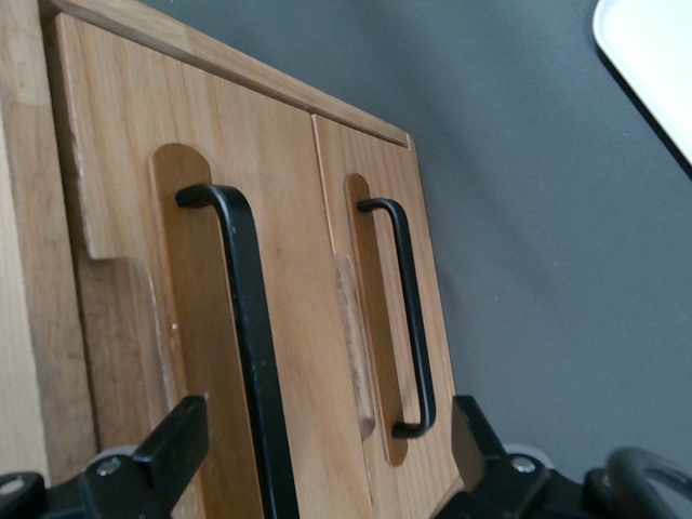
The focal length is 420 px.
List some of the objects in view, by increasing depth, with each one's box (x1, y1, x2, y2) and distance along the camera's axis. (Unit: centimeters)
- wooden cabinet: [0, 0, 462, 519], 14.6 cm
- white tray: [594, 0, 692, 163], 30.4 cm

